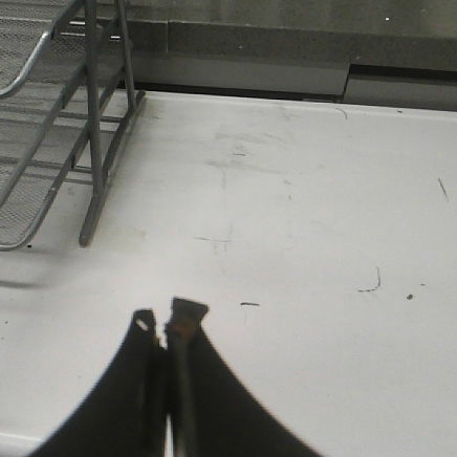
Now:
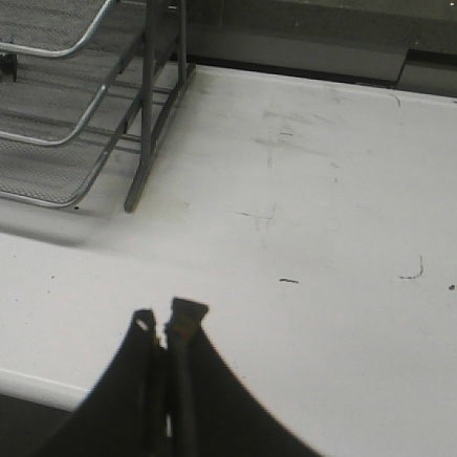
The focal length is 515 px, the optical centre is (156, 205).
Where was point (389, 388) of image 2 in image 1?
[355, 407]
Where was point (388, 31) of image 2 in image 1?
[328, 48]
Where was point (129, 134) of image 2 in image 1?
[80, 166]
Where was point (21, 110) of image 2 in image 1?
out of view
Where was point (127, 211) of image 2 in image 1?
[82, 245]
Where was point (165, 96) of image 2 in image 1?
[115, 125]
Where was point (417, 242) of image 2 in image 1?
[373, 254]
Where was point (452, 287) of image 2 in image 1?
[410, 297]
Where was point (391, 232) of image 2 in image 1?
[347, 245]
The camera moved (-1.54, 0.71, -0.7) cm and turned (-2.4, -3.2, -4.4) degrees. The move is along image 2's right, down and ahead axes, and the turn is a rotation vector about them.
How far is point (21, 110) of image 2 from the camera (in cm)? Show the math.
Match in image 1: out of view, so can't triangulate
Depth ≈ 57.1 cm
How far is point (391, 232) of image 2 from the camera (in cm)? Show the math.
Match in image 1: (347, 245)
Lens distortion: small
With the camera's turn undone = (347, 245) rotated by (2.4, 3.2, 4.4) degrees = (377, 240)
Disparity in x = 377 - 391 = -14 px
Pixels from centre = 377 - 156 = 221 px
Depth = (focal length × move right - pixels from centre × move ahead) / disparity = (515 × (-1.54) - 221 × (-0.7)) / (-14) = (-793.1 - (-154.7)) / (-14) = -638.4 / (-14) = 45.6 cm
